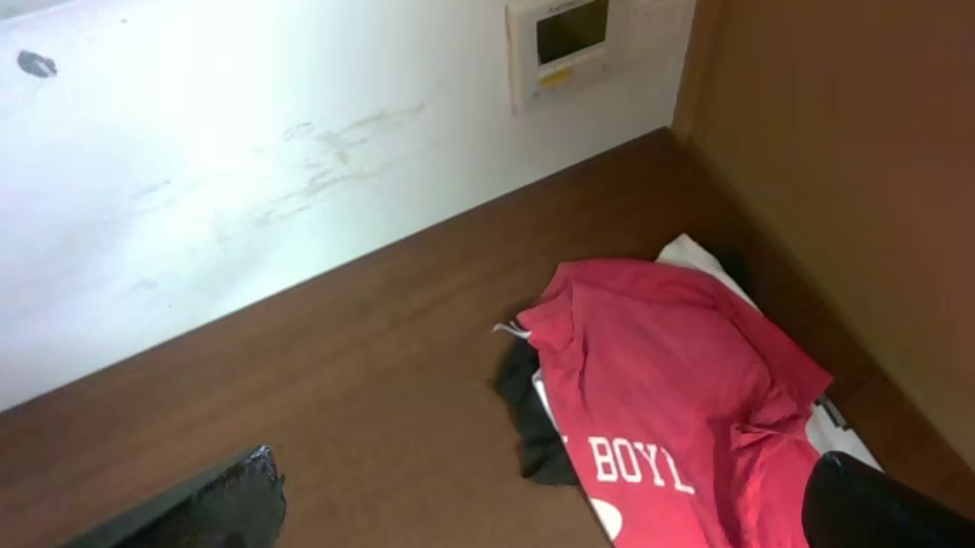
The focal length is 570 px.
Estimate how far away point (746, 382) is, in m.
0.57
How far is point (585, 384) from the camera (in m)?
0.57
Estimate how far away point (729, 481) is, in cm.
51.9
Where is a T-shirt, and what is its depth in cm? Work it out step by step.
Position in the image: (682, 385)
Endpoints: (557, 423), (804, 423)
Apparent span = 804 - 557 = 247 px
Physical span ≈ 23.7 cm
Distance from the camera = focal length × physical span / apparent span = 570 × 23.7 / 247 = 54.7 cm
